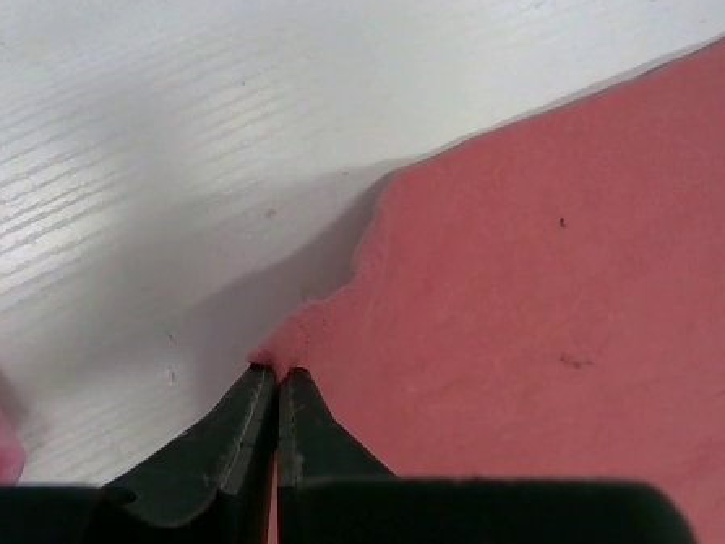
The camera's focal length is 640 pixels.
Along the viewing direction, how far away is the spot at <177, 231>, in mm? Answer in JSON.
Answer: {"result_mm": 187}
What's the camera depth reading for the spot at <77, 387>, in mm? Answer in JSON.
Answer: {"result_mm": 184}
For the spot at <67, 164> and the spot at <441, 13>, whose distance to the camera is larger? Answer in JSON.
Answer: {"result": "spot at <441, 13>"}
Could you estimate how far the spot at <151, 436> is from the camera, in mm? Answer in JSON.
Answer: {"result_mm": 194}
